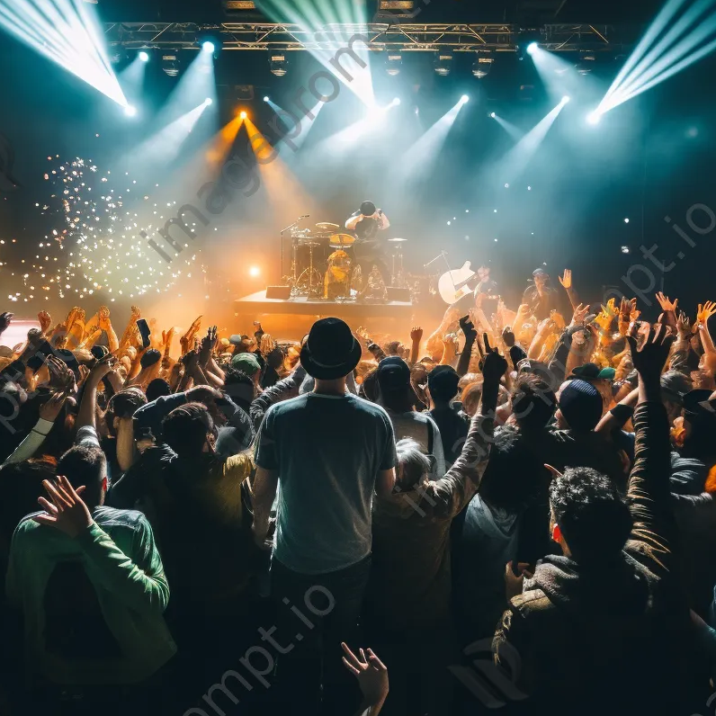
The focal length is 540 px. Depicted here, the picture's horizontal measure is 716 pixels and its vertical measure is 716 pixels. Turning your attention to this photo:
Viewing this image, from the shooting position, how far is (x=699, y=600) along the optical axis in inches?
90.9

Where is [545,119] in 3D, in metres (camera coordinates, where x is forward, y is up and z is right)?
(14.48, 6.28, 4.91)

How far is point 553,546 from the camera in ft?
8.32

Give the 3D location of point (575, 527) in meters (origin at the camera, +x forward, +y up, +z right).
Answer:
(1.35, -0.41, 0.53)

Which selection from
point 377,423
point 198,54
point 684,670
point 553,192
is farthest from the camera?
point 553,192

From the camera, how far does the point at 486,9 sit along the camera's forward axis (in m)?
8.98

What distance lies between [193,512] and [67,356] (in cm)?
250

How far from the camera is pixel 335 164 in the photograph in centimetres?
1679

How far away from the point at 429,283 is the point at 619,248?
4.69 metres

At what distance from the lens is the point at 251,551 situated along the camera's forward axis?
2453mm

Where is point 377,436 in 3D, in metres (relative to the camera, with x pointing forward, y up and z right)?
(2.03, -0.29, 0.07)

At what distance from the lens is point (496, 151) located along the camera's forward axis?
1553 cm

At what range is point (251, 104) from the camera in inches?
612

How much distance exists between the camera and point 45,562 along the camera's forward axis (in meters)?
1.67

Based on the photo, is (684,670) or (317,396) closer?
(684,670)

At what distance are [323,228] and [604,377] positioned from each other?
10978mm

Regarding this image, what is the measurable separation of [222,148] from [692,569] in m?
16.5

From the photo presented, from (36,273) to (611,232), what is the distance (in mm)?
14325

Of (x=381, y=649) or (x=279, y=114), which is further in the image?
(x=279, y=114)

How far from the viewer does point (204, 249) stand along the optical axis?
1701 centimetres

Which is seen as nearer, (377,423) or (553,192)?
(377,423)

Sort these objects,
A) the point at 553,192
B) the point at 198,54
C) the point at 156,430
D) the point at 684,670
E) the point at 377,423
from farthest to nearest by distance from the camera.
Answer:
the point at 553,192, the point at 198,54, the point at 156,430, the point at 377,423, the point at 684,670

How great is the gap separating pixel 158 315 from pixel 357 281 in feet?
19.0
